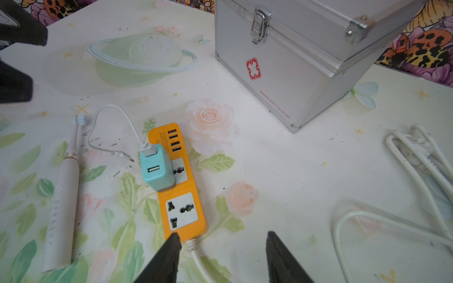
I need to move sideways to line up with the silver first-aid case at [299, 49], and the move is 9.8 cm to the right.
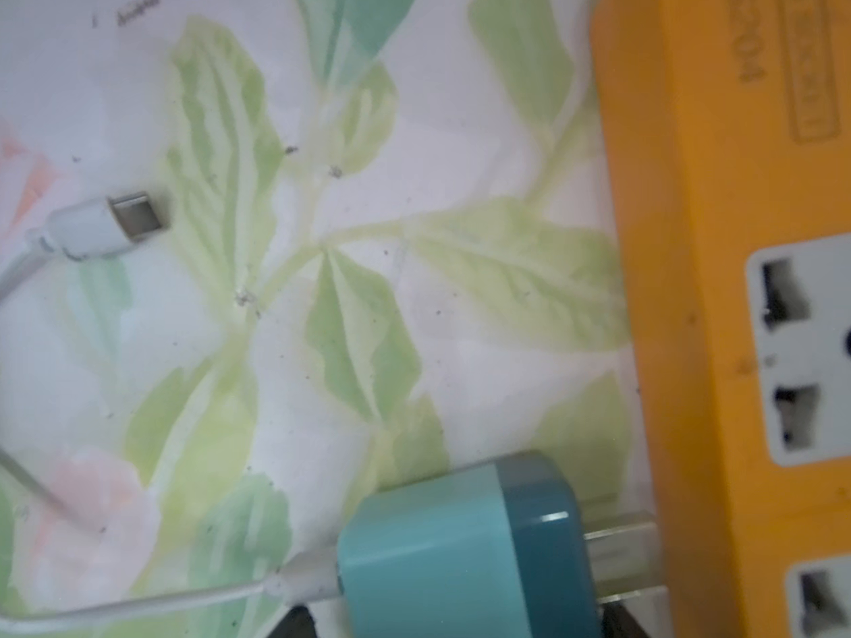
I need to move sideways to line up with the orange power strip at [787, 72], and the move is 5.0 cm to the right.
